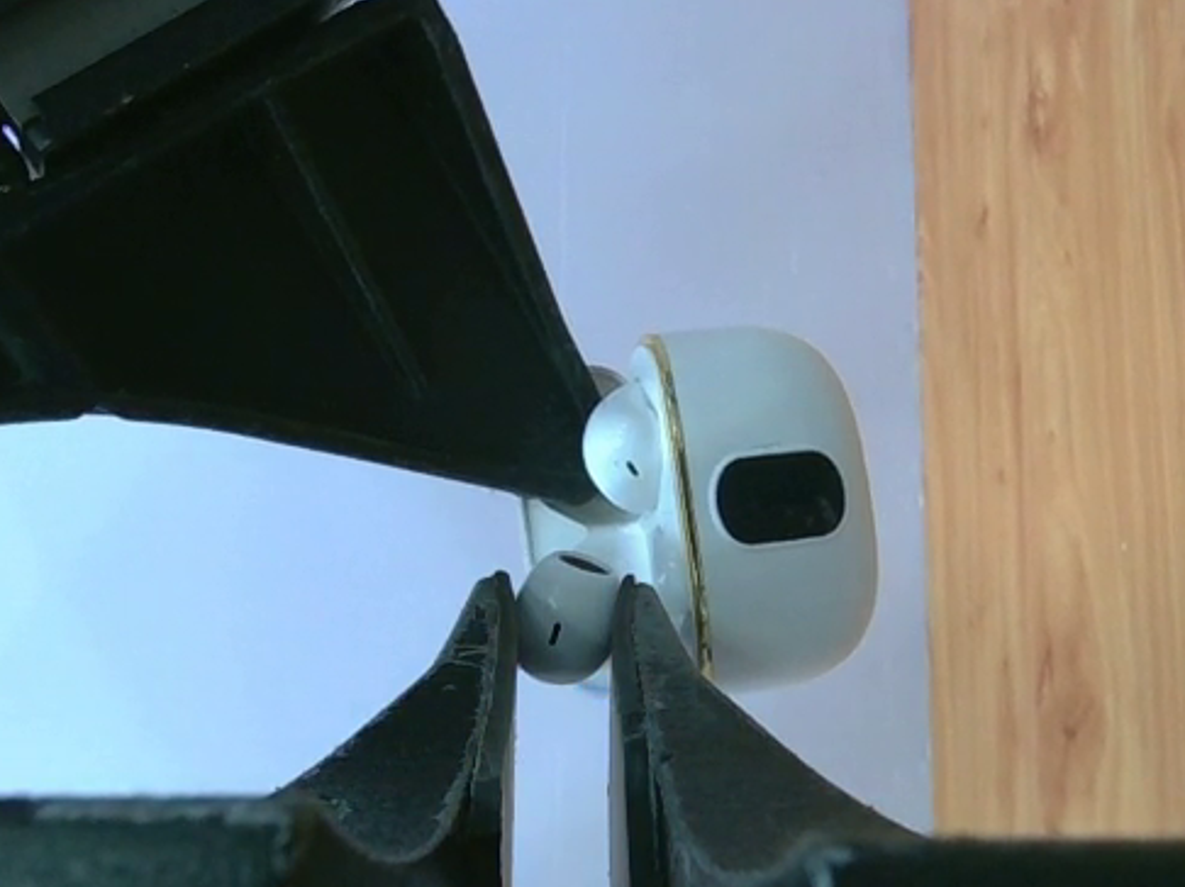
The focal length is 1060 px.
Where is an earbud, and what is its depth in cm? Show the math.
Location: (574, 586)
Endpoints: (555, 684), (575, 551)
Size in pixels = sqrt((575 - 555)^2 + (684 - 551)^2) = 134 px
Real size ≈ 1.9 cm
Depth = focal length * real size / size in pixels = 1060 * 1.9 / 134 = 15.0 cm
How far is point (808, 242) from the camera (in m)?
0.692
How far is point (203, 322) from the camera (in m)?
0.133
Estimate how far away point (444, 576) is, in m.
0.642
